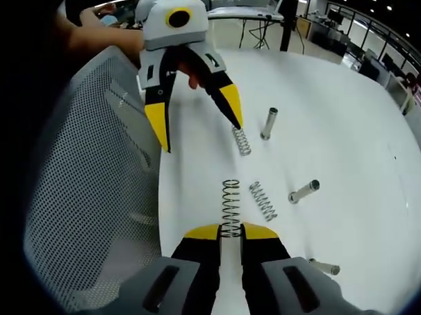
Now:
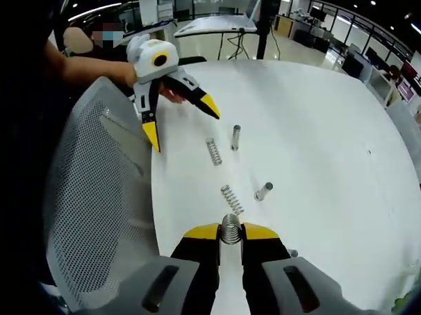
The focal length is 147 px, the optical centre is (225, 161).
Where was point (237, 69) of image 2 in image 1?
[262, 58]
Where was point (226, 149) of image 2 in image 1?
[255, 138]
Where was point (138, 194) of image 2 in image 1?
[143, 186]
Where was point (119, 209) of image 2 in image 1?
[117, 202]
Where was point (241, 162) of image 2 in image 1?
[273, 155]
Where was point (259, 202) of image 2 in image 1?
[294, 205]
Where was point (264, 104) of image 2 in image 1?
[294, 94]
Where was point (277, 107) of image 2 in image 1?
[308, 99]
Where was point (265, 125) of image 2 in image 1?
[298, 116]
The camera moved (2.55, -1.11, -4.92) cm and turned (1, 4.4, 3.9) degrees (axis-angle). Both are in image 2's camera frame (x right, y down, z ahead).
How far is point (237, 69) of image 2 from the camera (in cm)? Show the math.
Match in image 1: (262, 58)
Lens distortion: too large to triangulate
Depth by eye: about 43.4 cm
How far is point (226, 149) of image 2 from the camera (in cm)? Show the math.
Match in image 1: (255, 138)
Lens distortion: small
Without the rotation = (255, 138) rotated by (-1, -4.4, -3.9) degrees = (242, 139)
Parallax in x = 242 - 226 = 16 px
Pixels from centre = 242 - 225 = 17 px
Depth = (focal length * move right - pixels from centre * move ahead) / parallax = (147 * 2.55 - 17 * (-4.92)) / 16 = (374.85 - (-83.64)) / 16 = 458.49 / 16 = 28.7 cm
